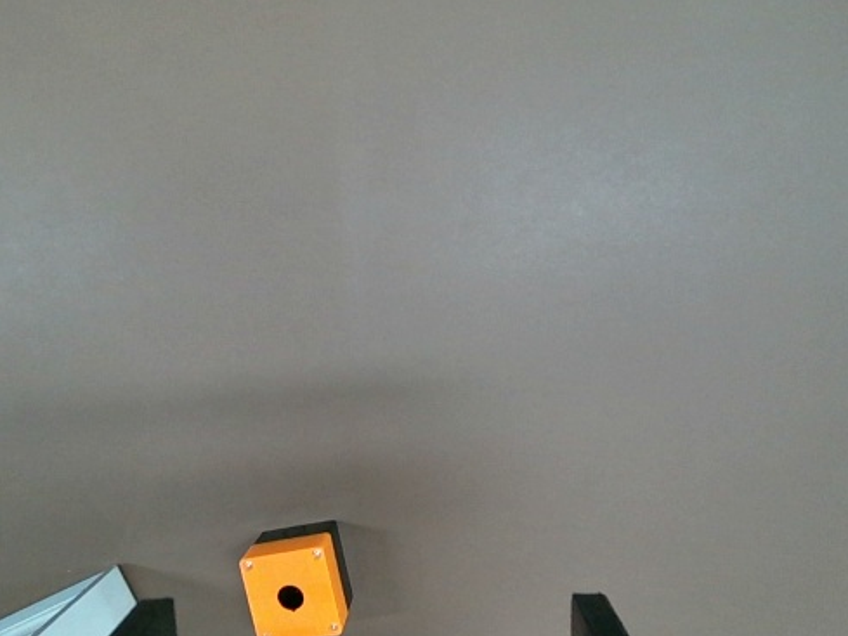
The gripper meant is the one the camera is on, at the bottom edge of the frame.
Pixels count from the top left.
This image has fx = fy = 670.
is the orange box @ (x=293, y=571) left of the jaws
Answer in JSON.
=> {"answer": true}
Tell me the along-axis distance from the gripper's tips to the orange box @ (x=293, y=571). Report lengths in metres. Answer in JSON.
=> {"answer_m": 0.369}
